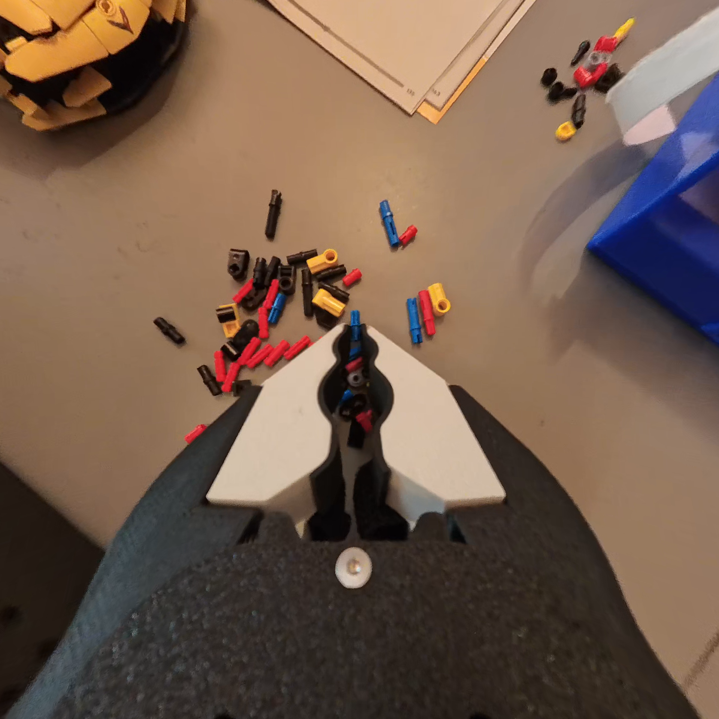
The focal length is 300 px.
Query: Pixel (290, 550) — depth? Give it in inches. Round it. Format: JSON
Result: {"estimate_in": 2}
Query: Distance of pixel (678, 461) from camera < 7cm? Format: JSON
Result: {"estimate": false}
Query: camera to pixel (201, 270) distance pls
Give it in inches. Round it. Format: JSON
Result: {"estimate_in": 6}
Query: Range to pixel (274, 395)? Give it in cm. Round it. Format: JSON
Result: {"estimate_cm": 9}
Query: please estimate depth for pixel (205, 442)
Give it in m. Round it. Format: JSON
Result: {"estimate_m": 0.08}
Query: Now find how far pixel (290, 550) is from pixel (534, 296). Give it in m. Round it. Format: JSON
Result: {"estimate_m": 0.17}
